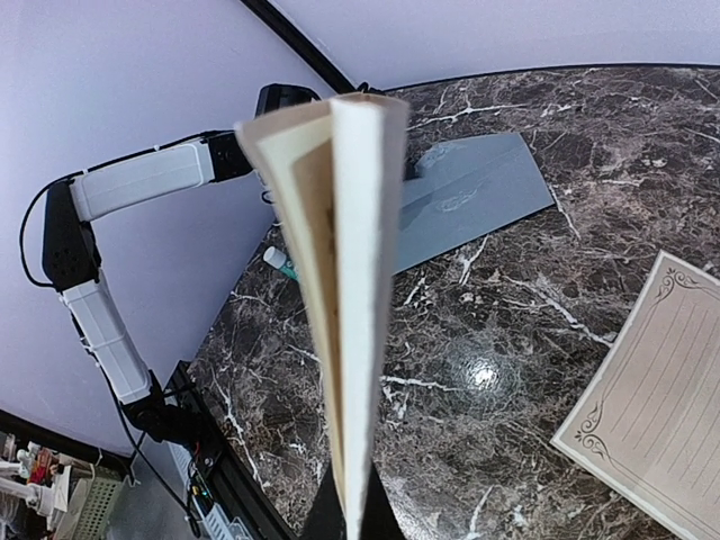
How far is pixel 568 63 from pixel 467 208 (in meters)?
0.302

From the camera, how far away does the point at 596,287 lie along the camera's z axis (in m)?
0.299

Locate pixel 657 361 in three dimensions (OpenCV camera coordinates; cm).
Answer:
(23.9, 7.0, 22.7)

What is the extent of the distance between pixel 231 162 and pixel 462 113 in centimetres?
35.4

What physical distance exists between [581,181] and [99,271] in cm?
57.2

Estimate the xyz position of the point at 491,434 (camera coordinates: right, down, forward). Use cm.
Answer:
(12.4, 14.3, 30.2)

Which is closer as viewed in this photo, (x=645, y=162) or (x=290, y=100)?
(x=645, y=162)

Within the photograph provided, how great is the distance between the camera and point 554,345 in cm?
30.3

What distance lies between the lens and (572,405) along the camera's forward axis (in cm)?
26.8

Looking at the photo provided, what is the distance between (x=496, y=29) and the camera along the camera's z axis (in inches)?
19.03

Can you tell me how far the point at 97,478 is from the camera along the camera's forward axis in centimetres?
63.8

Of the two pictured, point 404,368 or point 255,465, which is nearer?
point 404,368

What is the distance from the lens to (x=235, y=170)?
454 millimetres

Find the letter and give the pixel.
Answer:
(354, 282)

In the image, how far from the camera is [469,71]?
23.51 inches

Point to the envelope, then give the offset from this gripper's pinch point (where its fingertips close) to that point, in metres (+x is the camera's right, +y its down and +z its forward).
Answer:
(473, 191), offset (0.152, -0.150, 0.361)

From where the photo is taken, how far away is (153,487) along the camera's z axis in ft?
1.966

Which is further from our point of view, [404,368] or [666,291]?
[404,368]

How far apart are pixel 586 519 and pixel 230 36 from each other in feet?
3.028
